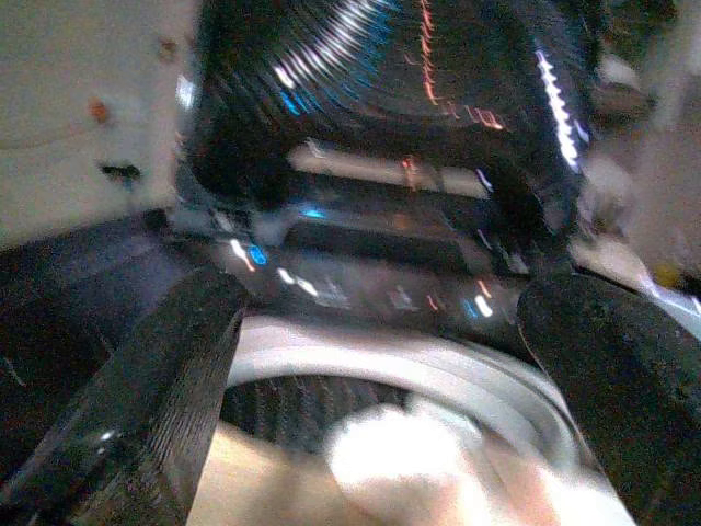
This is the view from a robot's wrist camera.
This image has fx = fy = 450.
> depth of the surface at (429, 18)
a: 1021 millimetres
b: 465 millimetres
b
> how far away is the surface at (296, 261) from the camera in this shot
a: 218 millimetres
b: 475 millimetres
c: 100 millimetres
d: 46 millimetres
b
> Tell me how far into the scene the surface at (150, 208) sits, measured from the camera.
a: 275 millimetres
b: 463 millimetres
b
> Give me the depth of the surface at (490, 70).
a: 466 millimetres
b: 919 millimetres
a
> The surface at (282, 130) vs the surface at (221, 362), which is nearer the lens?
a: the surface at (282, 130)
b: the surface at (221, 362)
b
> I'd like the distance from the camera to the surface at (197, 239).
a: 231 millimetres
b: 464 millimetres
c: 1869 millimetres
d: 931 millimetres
b
